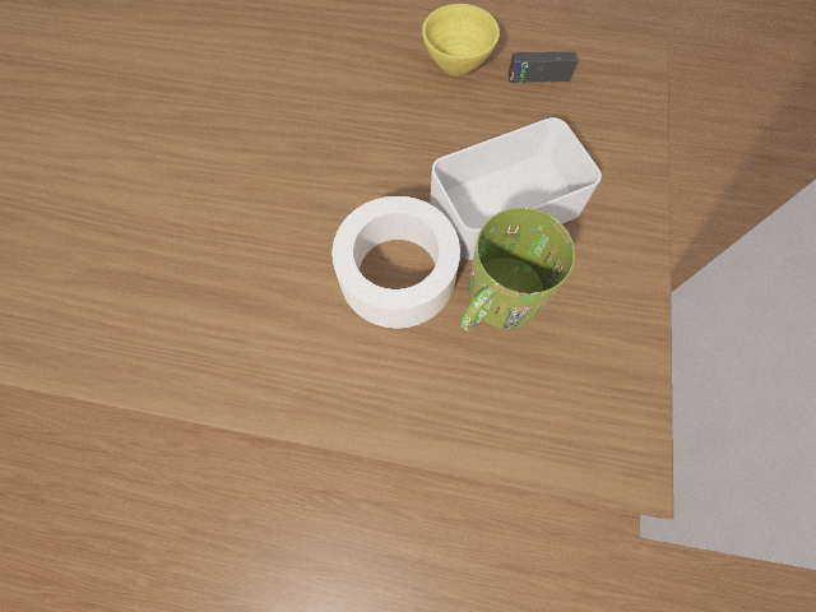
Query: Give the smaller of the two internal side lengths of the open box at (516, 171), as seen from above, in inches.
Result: about 3 inches
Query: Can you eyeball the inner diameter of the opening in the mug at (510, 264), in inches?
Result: about 3 inches
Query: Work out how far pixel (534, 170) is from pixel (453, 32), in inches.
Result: about 8 inches
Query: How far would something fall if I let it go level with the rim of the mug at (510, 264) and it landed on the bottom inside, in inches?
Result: about 3 inches
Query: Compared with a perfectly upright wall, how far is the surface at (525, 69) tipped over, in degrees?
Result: about 0 deg
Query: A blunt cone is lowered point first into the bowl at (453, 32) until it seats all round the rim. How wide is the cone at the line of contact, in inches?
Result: about 3 inches
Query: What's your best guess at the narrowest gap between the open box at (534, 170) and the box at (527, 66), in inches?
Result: about 4 inches
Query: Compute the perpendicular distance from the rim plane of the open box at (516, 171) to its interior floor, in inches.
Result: about 2 inches
